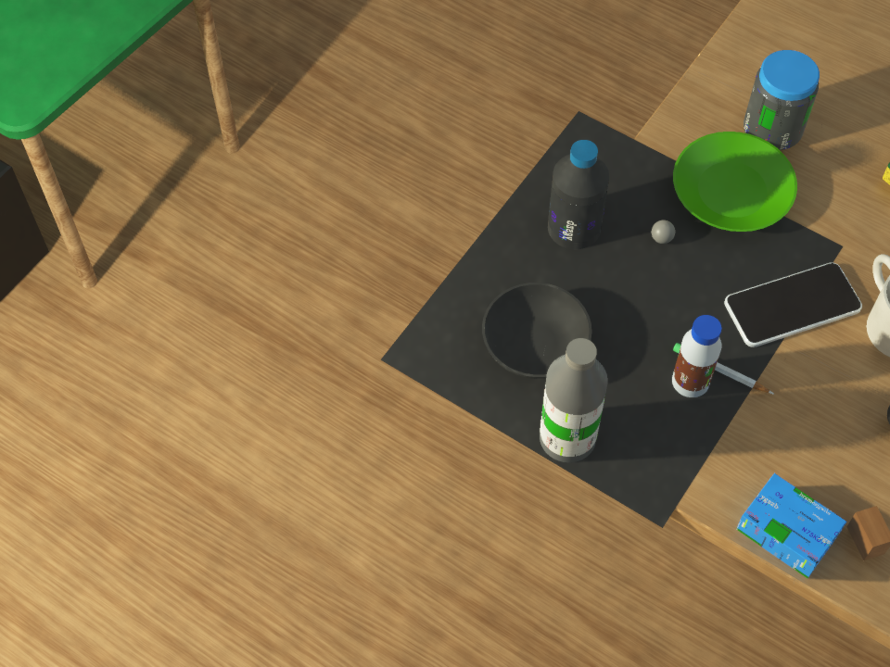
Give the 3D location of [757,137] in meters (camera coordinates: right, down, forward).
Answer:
(0.384, -0.241, 1.762)

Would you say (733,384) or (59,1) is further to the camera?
(59,1)

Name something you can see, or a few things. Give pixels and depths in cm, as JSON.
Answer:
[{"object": "bottle", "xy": [573, 403], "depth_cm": 145.0}, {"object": "box", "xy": [791, 525], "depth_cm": 148.9}]

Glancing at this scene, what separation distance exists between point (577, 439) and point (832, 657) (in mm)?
923

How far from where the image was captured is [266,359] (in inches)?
97.90

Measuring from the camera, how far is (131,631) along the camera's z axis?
224.4 centimetres

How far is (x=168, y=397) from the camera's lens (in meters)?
2.450

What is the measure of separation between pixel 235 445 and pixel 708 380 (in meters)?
1.051

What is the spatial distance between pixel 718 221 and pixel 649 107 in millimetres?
1098

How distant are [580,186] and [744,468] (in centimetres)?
36.0

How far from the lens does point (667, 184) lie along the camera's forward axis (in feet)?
5.755

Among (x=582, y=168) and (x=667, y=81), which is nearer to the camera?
(x=582, y=168)

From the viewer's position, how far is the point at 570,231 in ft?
5.497

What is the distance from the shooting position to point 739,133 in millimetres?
1765

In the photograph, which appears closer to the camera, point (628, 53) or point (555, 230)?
point (555, 230)

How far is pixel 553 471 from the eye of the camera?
93.61 inches

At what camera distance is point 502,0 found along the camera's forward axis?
290.3 centimetres

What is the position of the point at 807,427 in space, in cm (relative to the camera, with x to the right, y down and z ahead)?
(40.0, 10.4, 158.8)
